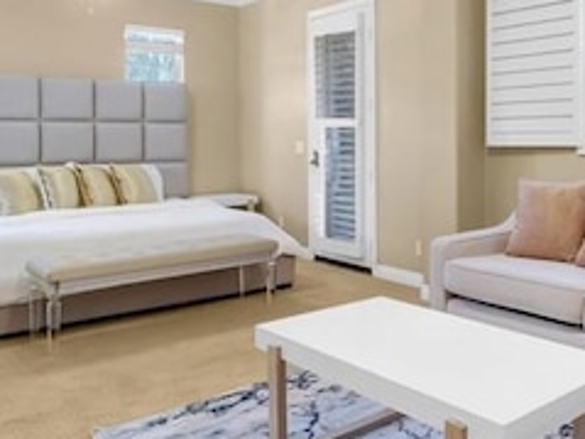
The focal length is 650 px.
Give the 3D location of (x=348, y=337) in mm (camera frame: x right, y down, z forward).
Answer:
(215, 395, 2325)

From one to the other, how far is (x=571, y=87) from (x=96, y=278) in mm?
2992

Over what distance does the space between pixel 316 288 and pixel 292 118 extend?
2028mm

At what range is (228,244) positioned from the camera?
456 centimetres

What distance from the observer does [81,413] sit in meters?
3.16

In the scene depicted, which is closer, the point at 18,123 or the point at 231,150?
the point at 18,123

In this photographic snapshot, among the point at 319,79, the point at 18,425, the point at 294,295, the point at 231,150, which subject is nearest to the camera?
the point at 18,425

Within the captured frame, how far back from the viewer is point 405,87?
491 cm

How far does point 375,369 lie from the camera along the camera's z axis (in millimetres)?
2015

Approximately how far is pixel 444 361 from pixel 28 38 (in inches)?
210

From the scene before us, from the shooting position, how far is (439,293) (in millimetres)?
3590

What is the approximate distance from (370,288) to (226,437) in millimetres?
2350

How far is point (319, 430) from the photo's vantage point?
8.93ft

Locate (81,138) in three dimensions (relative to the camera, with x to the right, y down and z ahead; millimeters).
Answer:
(-1734, -754, 6323)

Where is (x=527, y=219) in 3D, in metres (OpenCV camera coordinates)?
(1.30, 0.01, 3.43)

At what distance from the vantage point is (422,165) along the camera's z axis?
465cm

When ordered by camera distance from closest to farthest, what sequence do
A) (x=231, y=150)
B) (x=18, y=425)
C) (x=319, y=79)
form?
1. (x=18, y=425)
2. (x=319, y=79)
3. (x=231, y=150)

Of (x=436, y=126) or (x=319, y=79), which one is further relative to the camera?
(x=319, y=79)

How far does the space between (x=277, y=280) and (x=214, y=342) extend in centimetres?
117

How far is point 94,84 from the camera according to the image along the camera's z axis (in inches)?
250

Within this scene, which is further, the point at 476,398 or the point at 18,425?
the point at 18,425

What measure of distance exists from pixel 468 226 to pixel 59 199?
318cm

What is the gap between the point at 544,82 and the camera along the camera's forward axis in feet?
12.4
